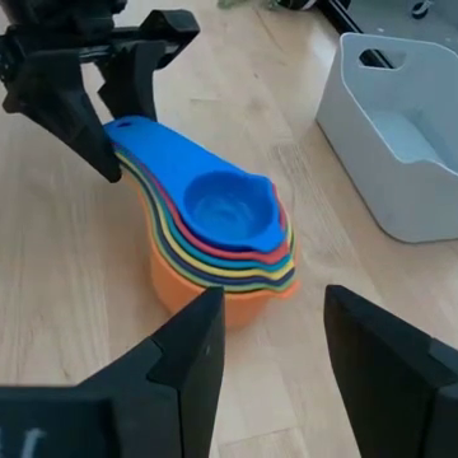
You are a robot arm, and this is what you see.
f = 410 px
delta to the basket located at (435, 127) (gripper frame) ... 7.9 inches to the right, then 0.3 inches up, then 13.6 inches forward.
